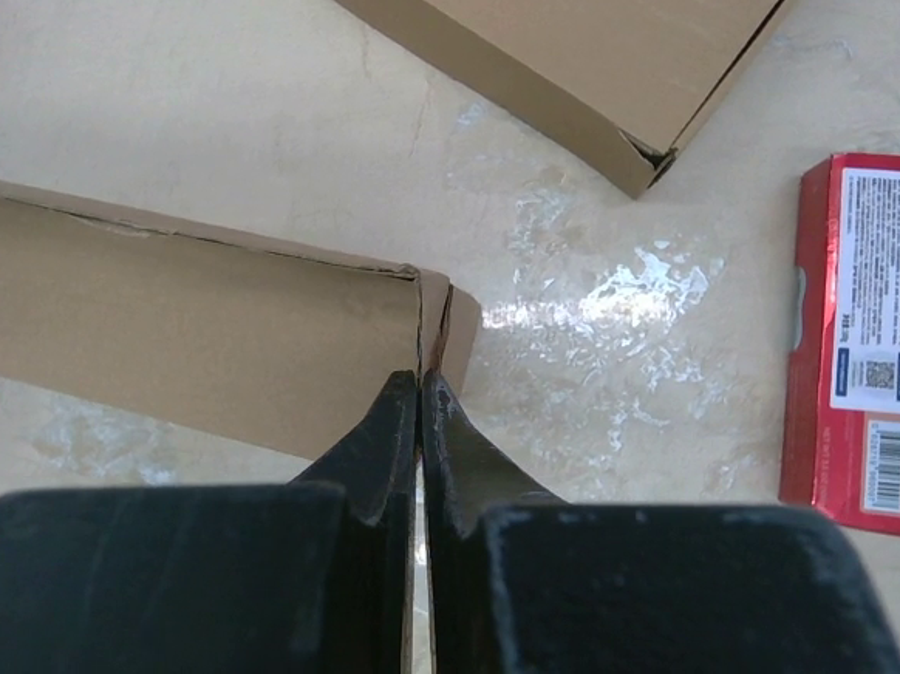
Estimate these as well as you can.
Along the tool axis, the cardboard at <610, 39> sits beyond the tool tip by 21.7 centimetres.
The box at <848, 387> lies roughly 25.7 centimetres from the fingertips.
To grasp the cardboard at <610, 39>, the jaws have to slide right.
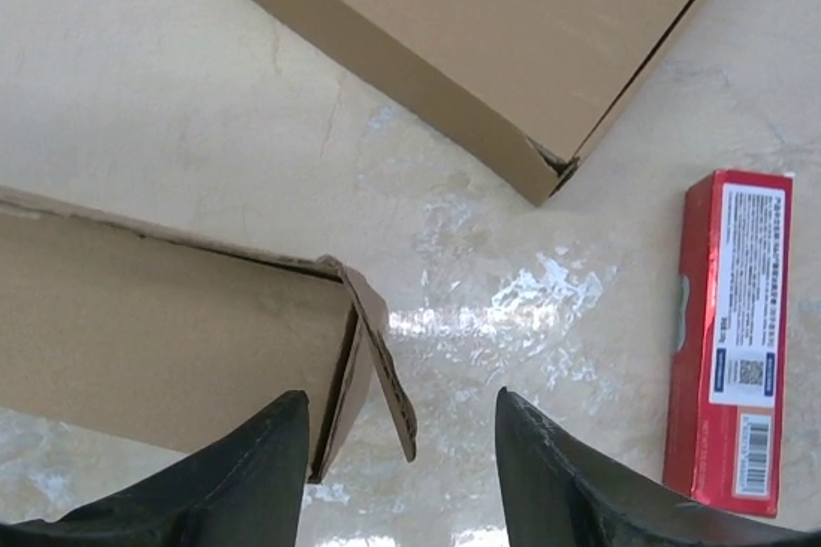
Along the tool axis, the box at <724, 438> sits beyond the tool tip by 7.6 centimetres.
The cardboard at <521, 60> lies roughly 22.9 centimetres from the fingertips.
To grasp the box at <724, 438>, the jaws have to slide right.
